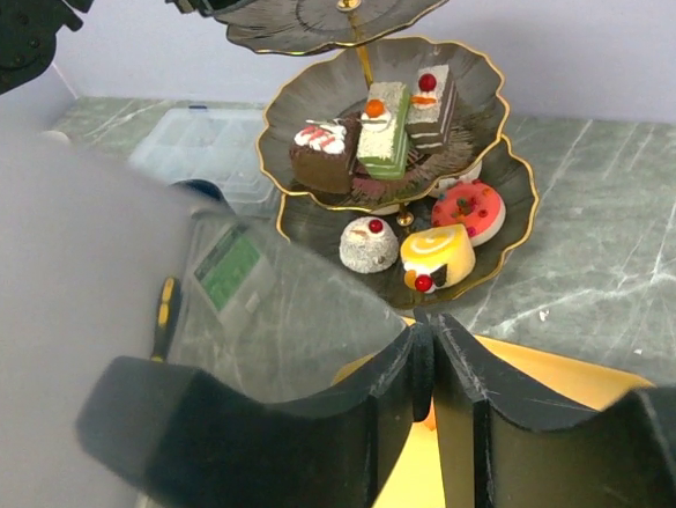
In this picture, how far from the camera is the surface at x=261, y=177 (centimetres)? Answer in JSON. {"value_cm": 56.0}
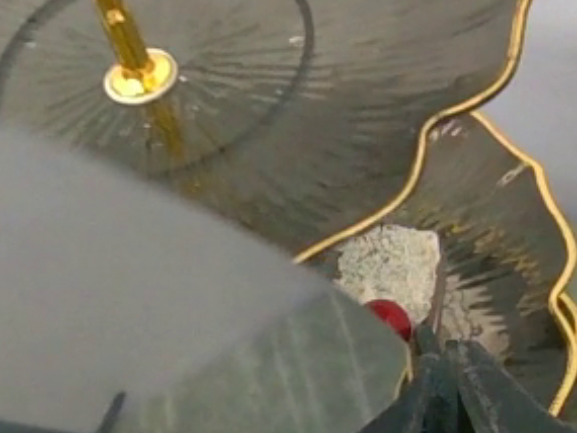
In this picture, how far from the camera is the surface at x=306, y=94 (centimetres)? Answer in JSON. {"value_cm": 18.8}
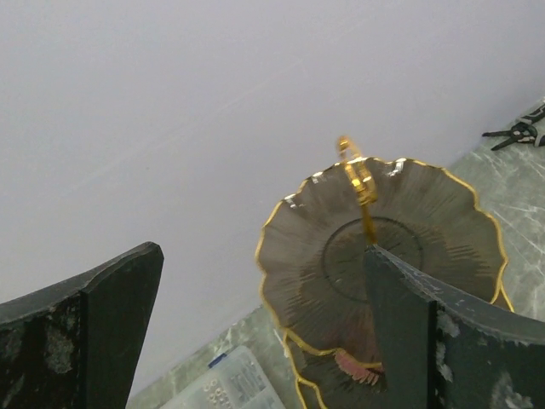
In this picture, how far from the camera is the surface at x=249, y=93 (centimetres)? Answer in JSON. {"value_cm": 40.0}
